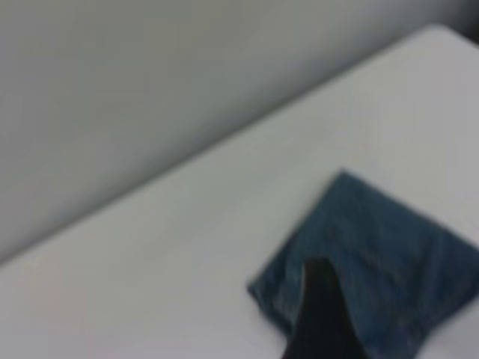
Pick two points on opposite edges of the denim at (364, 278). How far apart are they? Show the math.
Real span ≈ 18.5 cm
Endpoints: (300, 226), (430, 331)
Apparent span = √((430 − 300)² + (331 − 226)²) = 167 px
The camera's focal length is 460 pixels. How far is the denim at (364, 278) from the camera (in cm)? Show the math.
Distance from the camera = focal length × real span ÷ apparent span = 460 × 18.5 ÷ 167 = 51.0 cm
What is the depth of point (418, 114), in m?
0.66
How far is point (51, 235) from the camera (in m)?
0.63
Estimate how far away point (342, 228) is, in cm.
57.9
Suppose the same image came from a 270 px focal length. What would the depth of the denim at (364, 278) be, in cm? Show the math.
Distance from the camera = focal length × real span ÷ apparent span = 270 × 18.5 ÷ 167 = 29.9 cm
